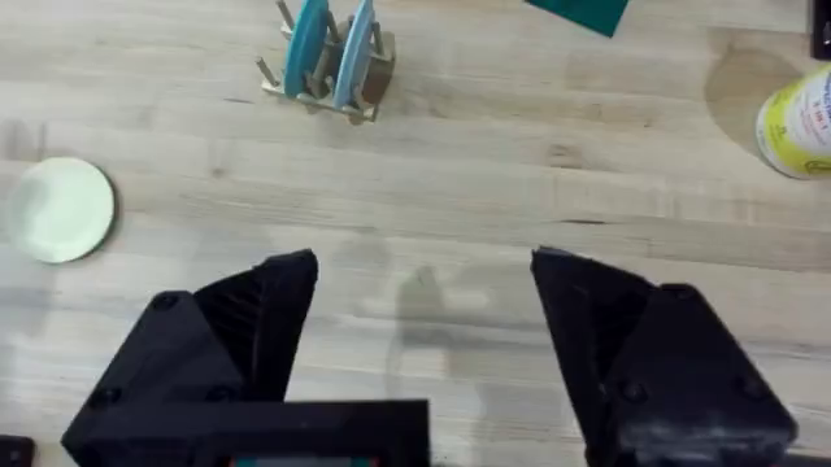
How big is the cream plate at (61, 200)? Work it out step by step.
Real size ≈ 11.2 cm
Edge pixels: (36, 257), (83, 163)
Size in the image = √((83 - 36)² + (257 - 163)²) = 105 px
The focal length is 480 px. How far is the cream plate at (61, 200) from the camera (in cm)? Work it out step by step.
Distance = focal length × real size / size in the image = 480 × 11.2 / 105 = 51.2 cm
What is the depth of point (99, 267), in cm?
51.1
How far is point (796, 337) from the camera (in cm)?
49.5
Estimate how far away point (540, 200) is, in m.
0.515
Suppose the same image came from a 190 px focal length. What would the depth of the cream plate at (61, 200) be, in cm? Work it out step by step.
Distance = focal length × real size / size in the image = 190 × 11.2 / 105 = 20.3 cm
